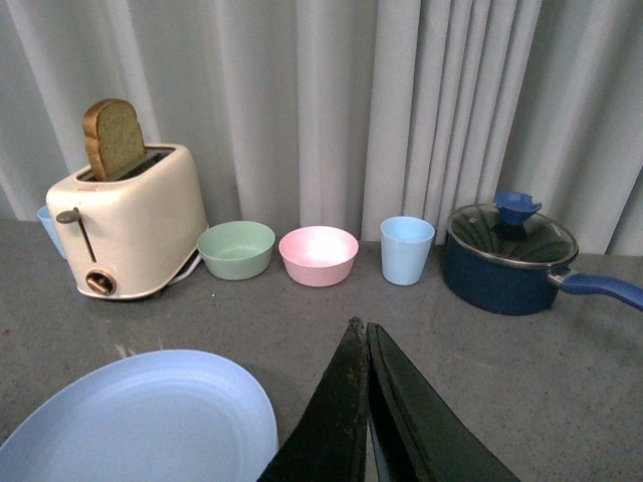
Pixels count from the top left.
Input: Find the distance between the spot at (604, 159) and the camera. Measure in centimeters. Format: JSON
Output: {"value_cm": 60.1}
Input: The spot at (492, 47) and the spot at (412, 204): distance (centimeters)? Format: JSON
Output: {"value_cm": 24.6}
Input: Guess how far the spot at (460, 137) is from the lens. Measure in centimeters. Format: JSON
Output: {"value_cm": 58.2}
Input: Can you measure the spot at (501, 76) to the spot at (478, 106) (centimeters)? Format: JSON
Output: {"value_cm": 4.7}
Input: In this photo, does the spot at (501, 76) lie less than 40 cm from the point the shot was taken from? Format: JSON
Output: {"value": false}
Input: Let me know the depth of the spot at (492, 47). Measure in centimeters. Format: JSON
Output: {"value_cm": 51.8}
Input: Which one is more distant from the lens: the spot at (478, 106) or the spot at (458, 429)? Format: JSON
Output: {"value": "spot at (478, 106)"}
